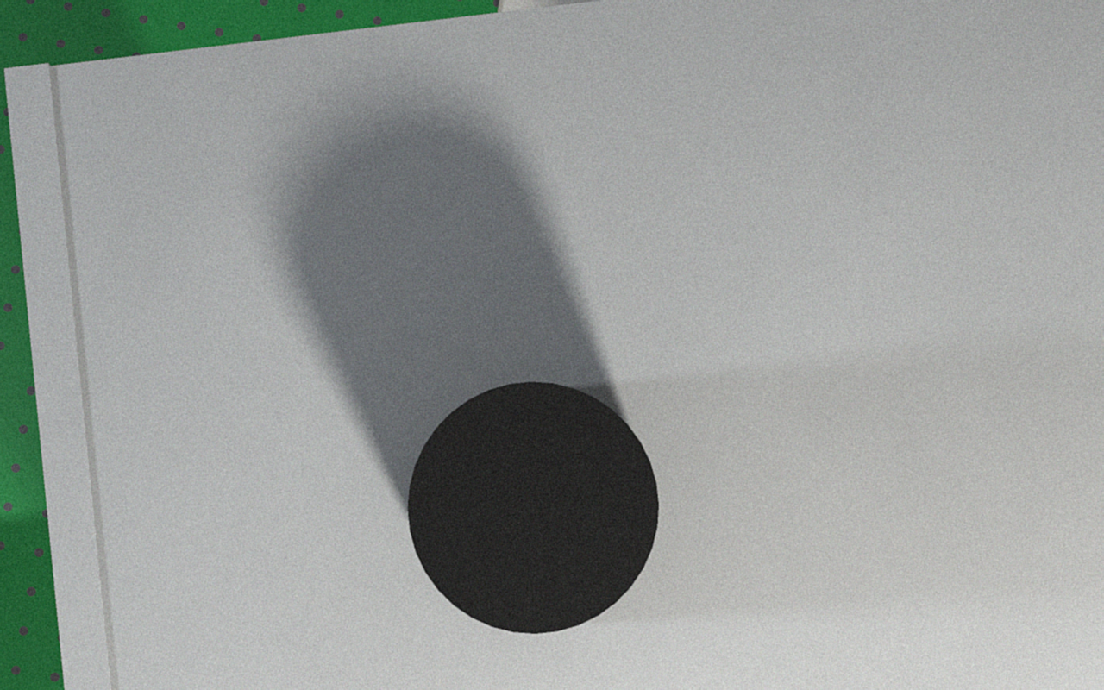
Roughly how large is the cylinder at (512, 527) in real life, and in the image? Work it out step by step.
Real span: about 4.6 cm
Edge pixels: (444, 596), (621, 419)
Span in pixels = sqrt((621 - 444)^2 + (596 - 419)^2) = 250 px
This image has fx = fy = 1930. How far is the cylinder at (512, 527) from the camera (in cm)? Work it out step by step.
Depth = focal length * real span / span in pixels = 1930 * 4.6 / 250 = 35.5 cm
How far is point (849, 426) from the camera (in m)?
0.39
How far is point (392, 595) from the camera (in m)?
0.38
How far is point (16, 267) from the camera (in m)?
0.71
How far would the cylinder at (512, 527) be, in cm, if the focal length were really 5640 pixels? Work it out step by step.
Depth = focal length * real span / span in pixels = 5640 * 4.6 / 250 = 103.8 cm
